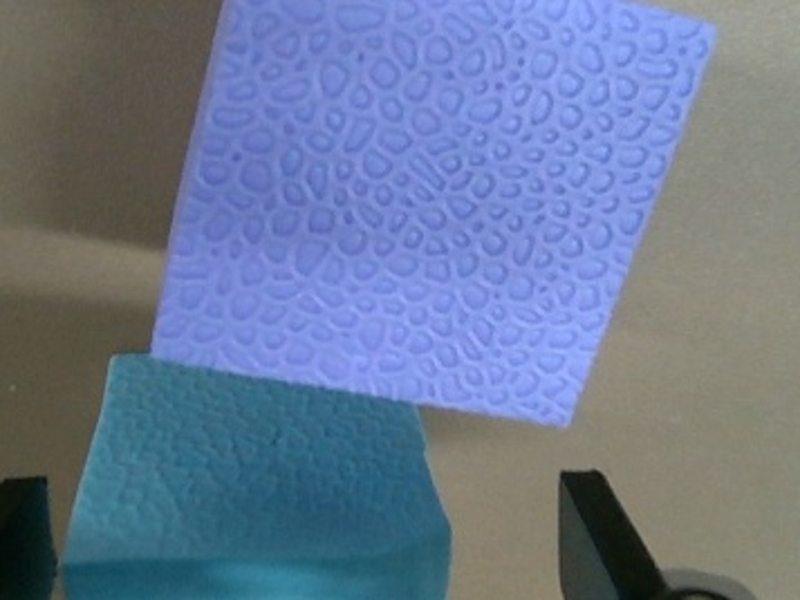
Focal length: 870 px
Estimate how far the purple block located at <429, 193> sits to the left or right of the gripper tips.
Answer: 1.8 centimeters right
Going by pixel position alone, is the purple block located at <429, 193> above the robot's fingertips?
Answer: yes
